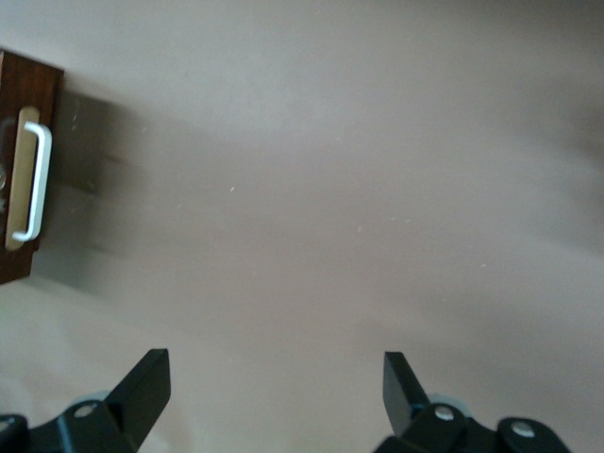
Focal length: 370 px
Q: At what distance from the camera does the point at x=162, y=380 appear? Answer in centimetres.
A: 14.9
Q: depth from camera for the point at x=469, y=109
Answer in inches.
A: 20.6
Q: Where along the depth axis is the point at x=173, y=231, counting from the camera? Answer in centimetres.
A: 64.5
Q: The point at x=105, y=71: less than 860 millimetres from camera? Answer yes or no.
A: yes
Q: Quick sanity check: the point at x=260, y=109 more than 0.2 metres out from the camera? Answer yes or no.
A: yes
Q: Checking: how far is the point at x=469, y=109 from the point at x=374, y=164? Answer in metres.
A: 0.155
